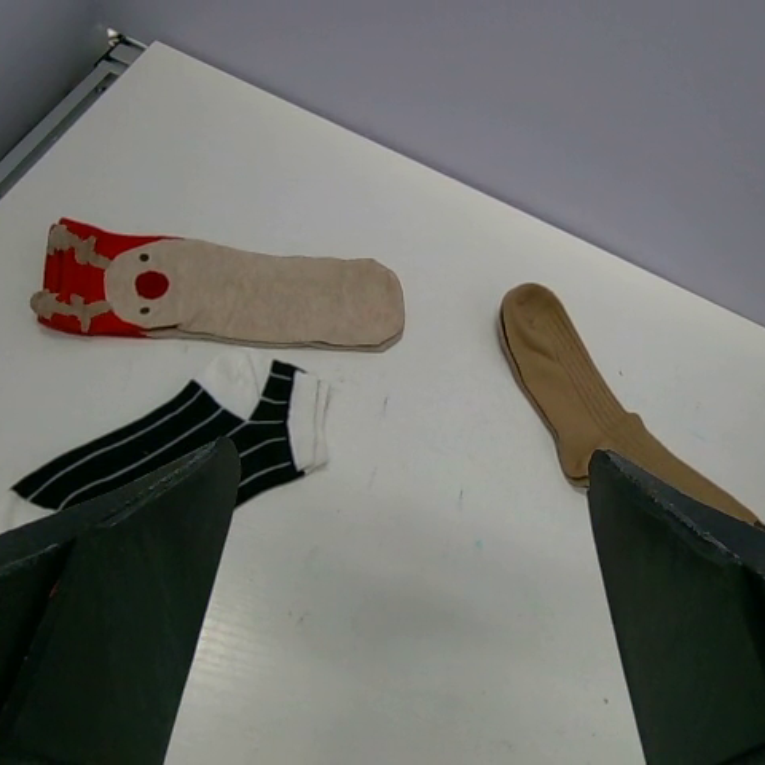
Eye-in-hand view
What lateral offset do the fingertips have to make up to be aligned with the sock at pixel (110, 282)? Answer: Left: 21.3 centimeters.
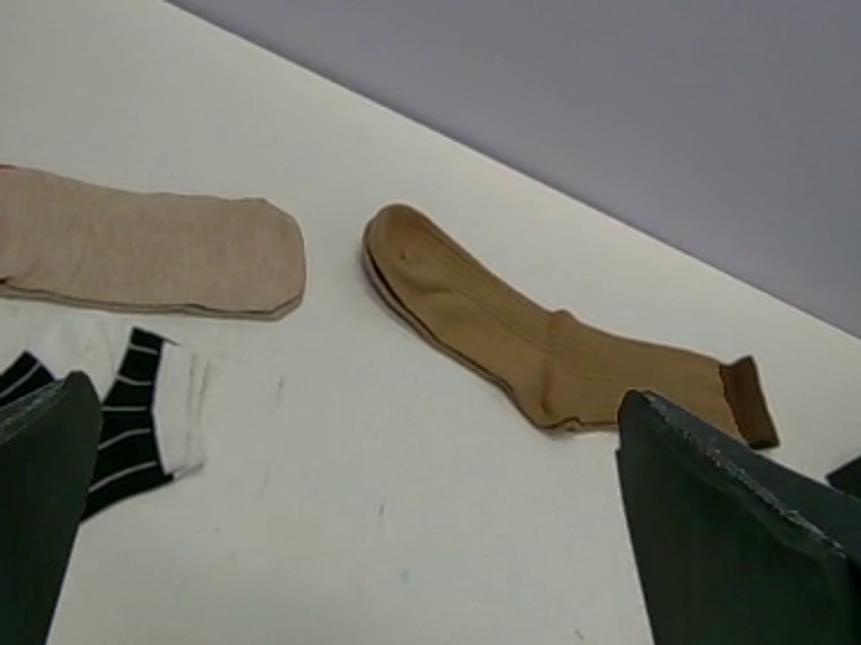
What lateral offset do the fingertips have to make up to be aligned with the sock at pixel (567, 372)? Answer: Right: 11.5 centimeters.
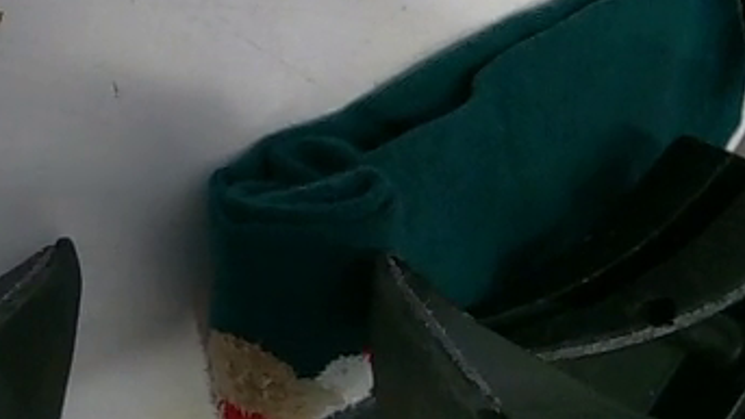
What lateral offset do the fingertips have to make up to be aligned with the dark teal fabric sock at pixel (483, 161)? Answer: Right: 5.8 centimeters.
